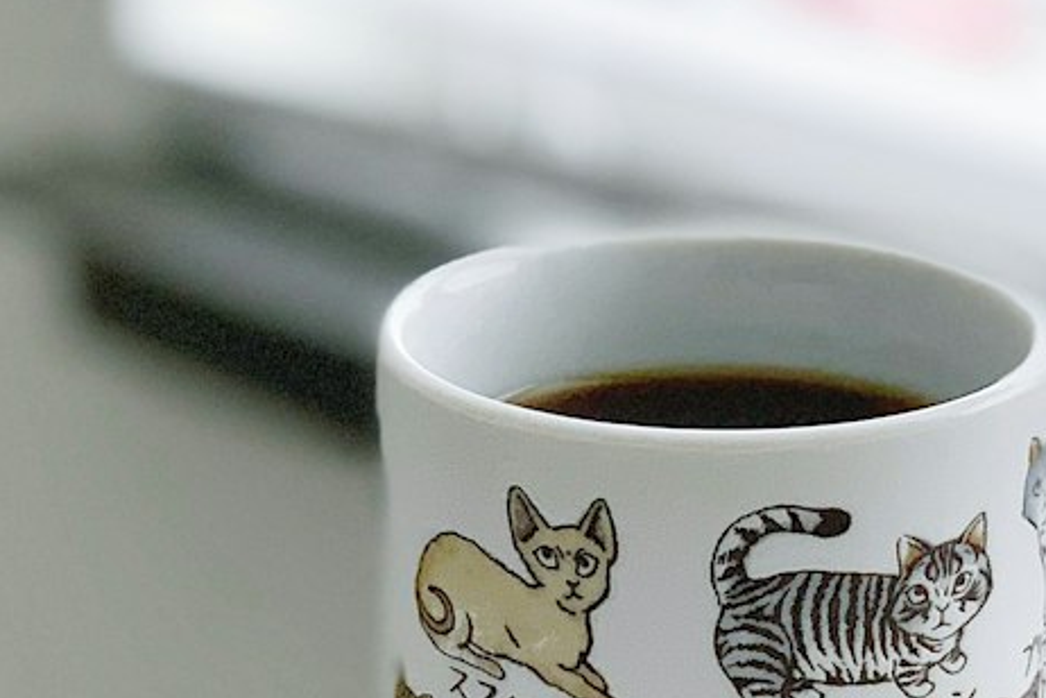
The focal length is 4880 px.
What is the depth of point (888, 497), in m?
0.488
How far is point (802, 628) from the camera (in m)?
0.490
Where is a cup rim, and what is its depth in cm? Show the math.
Location: (700, 245)
Endpoints: (381, 329), (1038, 336)
Apparent span = sqrt((1038 - 381)^2 + (336 - 329)^2) = 657 px
Actual span ≈ 7.0 cm
Depth = focal length * actual span / apparent span = 4880 * 7.0 / 657 = 52.0 cm
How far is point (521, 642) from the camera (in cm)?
49.5
